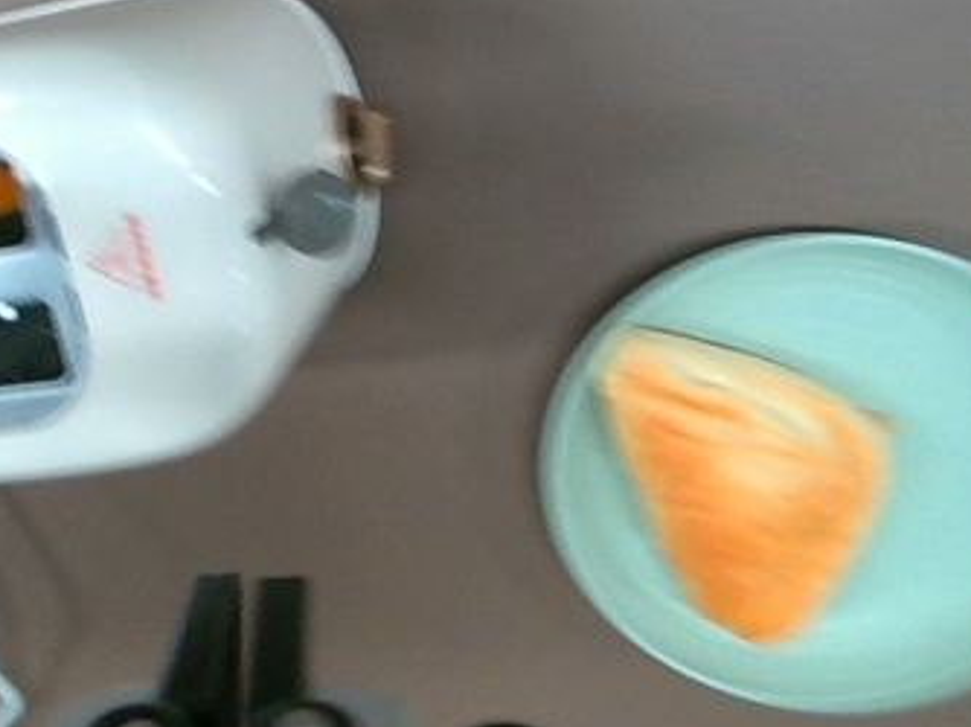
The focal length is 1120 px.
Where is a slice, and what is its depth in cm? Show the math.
Pixel: (757, 469)
Edge pixels: (604, 411), (855, 553)
Apparent size = sqrt((855 - 604)**2 + (553 - 411)**2) = 288 px
Physical size ~ 10.6 cm
Depth = focal length * physical size / apparent size = 1120 * 10.6 / 288 = 41.2 cm
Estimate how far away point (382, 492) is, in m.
0.489
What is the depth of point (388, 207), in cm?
45.2
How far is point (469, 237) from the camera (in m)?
0.447
